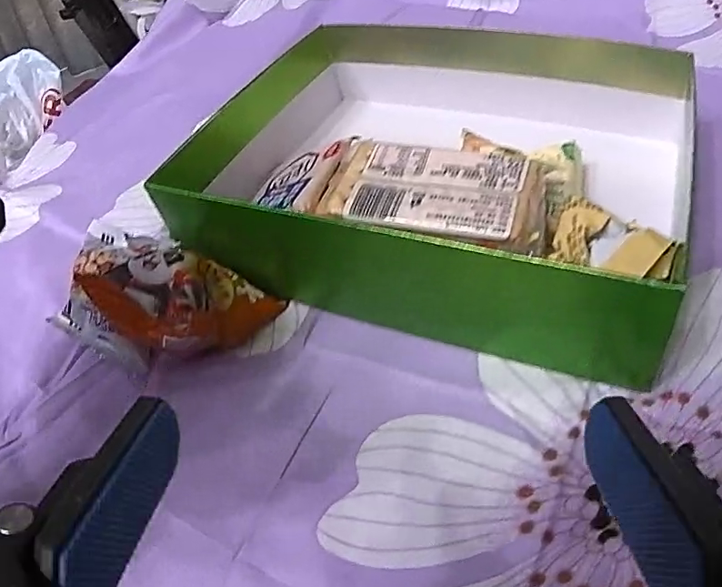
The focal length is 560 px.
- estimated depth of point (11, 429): 10.5 inches
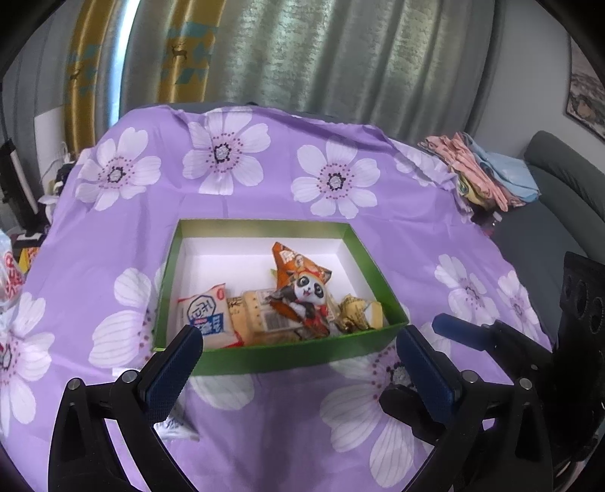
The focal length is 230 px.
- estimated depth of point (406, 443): 7.2 inches
